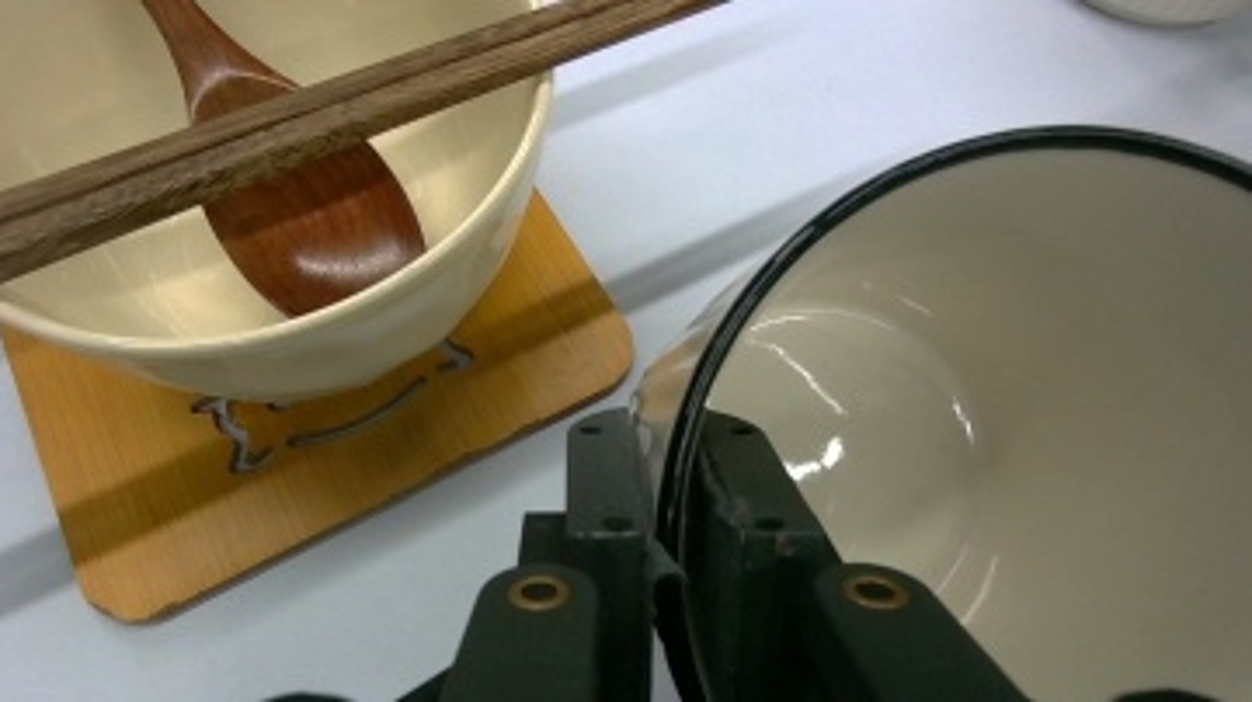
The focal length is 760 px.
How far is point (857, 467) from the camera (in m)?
0.17
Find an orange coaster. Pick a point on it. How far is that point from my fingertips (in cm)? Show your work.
Where the fingertips would meet: pixel (660, 468), depth ≈ 11.4 cm
Orange coaster: pixel (199, 481), depth ≈ 17.6 cm
Ahead = object depth − fingertip depth = 17.6 − 11.4 = 6.2 cm
Right of the fingertips ≈ -10.3 cm
Down from the fingertips ≈ 0.7 cm
Distance = √(ahead² + right² + down²) = √(6.2² + (-10.3)² + 0.7²) = 12.0 cm
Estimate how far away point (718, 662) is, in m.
0.08
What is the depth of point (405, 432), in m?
0.18
